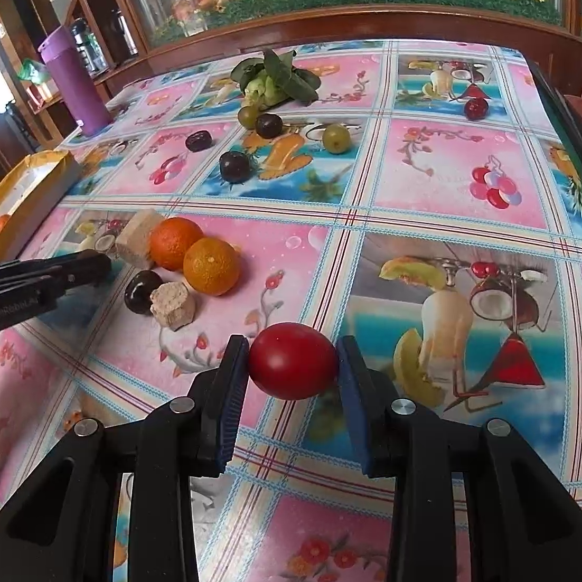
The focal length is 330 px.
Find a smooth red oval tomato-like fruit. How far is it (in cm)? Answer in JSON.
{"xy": [292, 368], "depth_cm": 10.6}
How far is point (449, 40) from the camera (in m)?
0.818
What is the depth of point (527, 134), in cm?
22.5
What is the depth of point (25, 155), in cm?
280.0
